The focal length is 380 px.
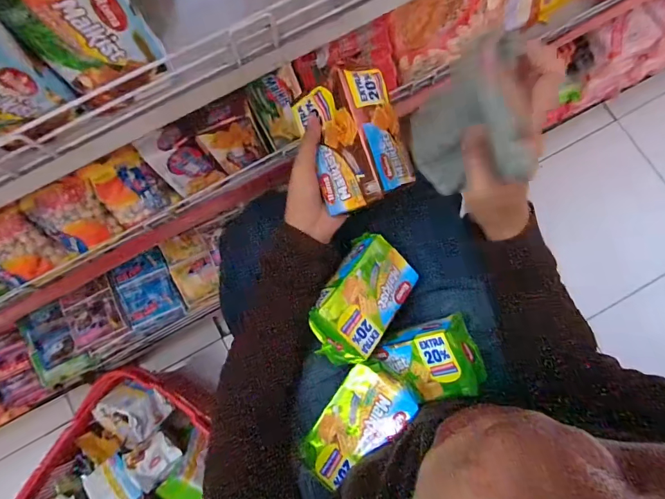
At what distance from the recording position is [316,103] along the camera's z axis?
370 millimetres

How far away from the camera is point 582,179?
1.22m

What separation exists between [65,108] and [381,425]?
0.41 m

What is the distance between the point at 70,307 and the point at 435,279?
69.7 cm

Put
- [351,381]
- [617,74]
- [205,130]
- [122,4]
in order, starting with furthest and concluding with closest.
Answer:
[617,74] > [205,130] > [351,381] > [122,4]

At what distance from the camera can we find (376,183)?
1.134ft

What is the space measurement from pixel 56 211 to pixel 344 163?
394 mm

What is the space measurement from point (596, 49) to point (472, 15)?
0.37 m

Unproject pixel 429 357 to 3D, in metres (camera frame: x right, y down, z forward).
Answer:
(0.108, 0.120, 0.424)

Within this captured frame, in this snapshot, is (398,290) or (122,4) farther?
(398,290)

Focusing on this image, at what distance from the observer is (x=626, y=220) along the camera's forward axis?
1.15 metres

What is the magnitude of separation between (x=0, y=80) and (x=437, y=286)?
17.71 inches

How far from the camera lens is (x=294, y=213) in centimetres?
40.0

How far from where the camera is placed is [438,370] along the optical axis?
0.42 metres

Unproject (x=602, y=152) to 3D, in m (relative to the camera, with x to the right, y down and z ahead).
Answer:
(0.803, -0.290, 1.135)

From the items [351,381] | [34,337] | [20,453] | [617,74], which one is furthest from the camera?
[20,453]

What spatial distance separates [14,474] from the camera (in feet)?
3.64

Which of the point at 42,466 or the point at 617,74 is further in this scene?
the point at 617,74

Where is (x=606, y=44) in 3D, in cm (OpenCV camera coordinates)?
(51.9, -38.9, 72.2)

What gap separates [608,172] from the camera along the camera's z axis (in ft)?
3.75

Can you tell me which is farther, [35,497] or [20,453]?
[20,453]

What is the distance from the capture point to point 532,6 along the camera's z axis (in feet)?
1.98

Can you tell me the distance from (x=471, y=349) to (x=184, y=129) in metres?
0.43
